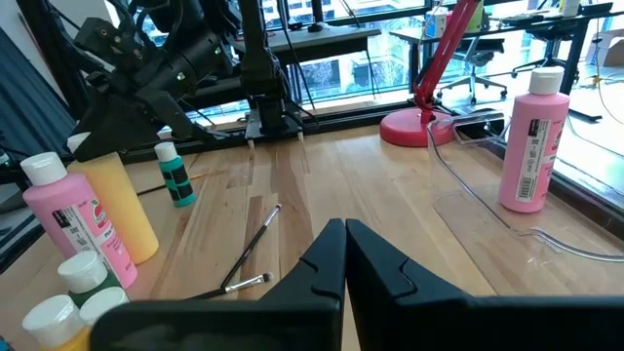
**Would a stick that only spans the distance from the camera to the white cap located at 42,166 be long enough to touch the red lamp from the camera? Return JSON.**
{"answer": "no"}

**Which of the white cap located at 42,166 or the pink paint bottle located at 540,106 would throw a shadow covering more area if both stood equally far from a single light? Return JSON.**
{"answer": "the pink paint bottle"}

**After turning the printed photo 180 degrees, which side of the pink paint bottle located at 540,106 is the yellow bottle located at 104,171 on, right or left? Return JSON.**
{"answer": "right"}

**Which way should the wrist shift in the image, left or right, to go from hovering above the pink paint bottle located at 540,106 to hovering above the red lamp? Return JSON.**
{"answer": "left"}

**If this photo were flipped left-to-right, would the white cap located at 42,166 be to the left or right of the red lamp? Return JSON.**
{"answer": "right"}

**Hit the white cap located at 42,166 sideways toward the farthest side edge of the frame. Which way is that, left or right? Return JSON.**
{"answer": "right"}

